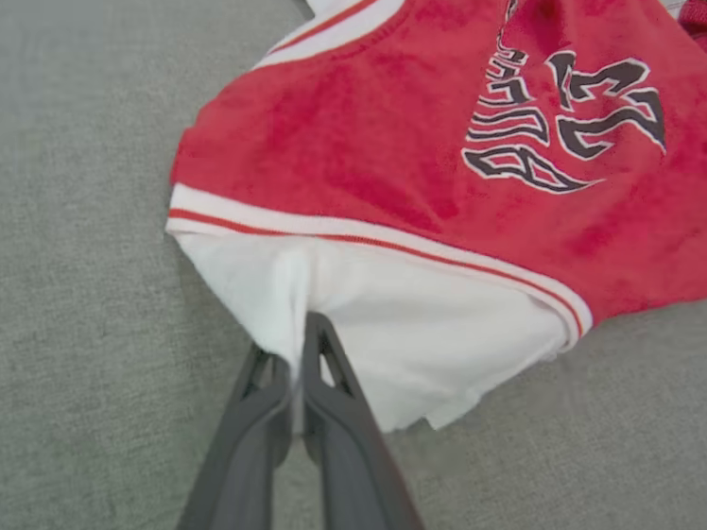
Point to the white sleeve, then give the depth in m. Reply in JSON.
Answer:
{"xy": [418, 348], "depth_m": 0.143}

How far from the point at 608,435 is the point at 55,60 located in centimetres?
27.0

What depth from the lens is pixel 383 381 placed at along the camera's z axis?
13.6 cm

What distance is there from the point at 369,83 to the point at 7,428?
167 mm

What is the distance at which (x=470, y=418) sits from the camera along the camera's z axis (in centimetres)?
16.5

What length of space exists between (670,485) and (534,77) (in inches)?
8.22

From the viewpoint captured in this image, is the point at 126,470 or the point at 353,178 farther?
the point at 353,178

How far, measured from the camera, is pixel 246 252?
136 mm

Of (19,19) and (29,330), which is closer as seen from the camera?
(29,330)

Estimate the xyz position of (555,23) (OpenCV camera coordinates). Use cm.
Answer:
(13.3, -16.1, 32.7)

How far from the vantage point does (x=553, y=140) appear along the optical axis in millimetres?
253

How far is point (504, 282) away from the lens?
16.8 cm

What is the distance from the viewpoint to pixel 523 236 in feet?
0.647

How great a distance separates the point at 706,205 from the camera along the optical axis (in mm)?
260

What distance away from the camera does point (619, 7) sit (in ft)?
1.137

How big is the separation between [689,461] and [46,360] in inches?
8.95

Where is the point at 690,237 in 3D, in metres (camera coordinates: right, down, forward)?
(0.155, -0.013, 0.238)

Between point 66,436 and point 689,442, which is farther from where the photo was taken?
point 689,442
